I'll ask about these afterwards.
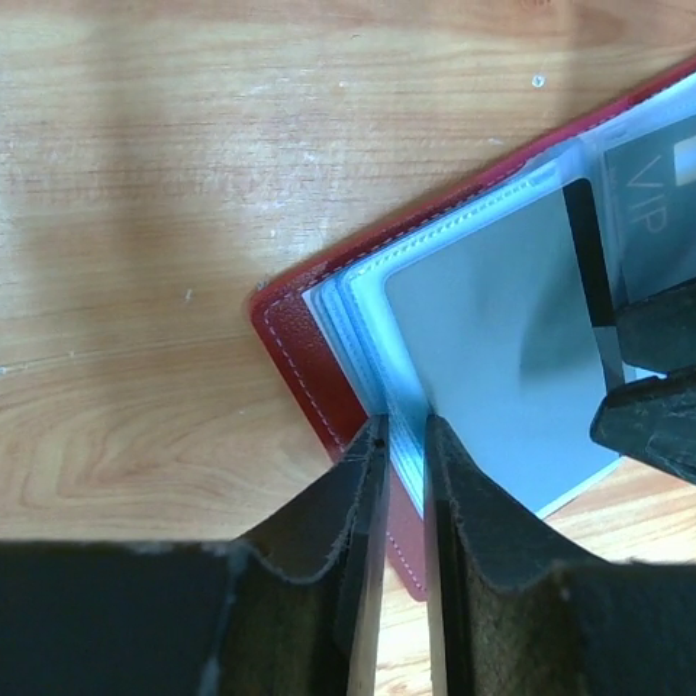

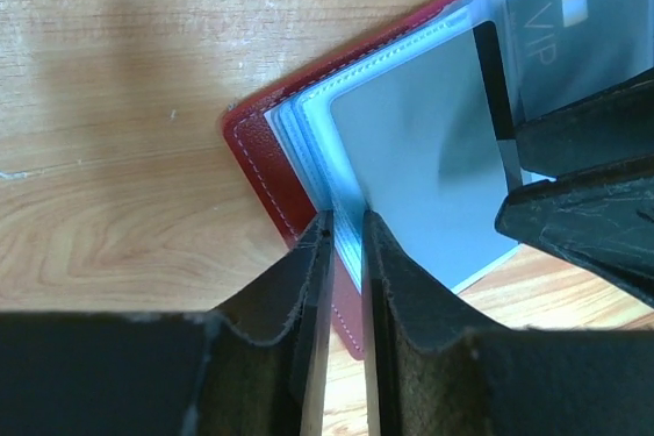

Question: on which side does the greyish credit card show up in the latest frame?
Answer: Right

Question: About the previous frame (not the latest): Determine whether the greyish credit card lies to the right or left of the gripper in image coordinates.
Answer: Right

